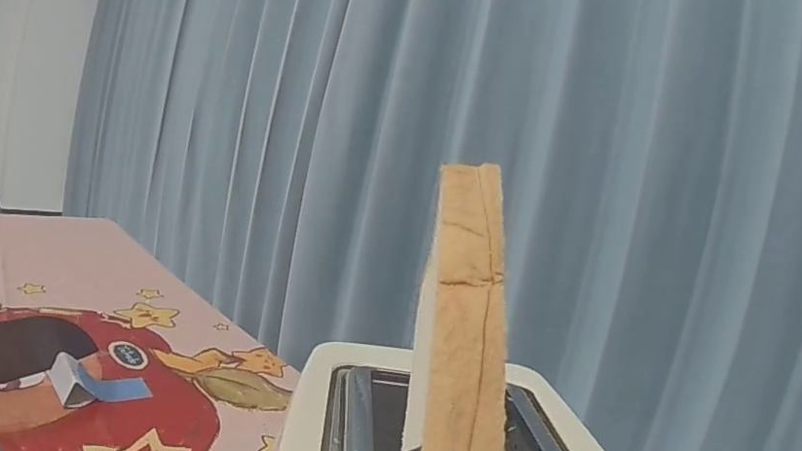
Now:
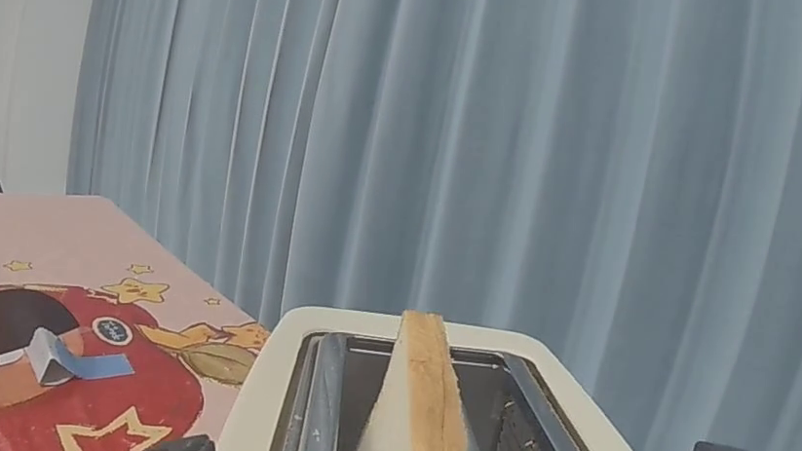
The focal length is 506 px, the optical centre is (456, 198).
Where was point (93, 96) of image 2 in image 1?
[92, 114]
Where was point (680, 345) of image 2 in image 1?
[671, 369]
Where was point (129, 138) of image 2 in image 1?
[129, 157]
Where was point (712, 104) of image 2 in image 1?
[702, 137]
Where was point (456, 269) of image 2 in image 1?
hidden
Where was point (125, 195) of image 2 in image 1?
[124, 214]
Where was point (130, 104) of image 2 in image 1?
[130, 124]
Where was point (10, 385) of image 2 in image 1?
[34, 407]
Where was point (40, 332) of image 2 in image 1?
[62, 357]
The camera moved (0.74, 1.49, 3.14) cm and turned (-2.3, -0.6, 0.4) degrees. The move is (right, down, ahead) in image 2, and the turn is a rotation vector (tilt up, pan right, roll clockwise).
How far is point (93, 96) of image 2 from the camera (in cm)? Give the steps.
Same point in image 1: (92, 114)
Lens distortion: too large to triangulate
Depth by eye ≈ 286.4 cm
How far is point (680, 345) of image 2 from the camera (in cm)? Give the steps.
Same point in image 1: (671, 369)
Lens distortion: too large to triangulate
Depth by eye ≈ 76.9 cm
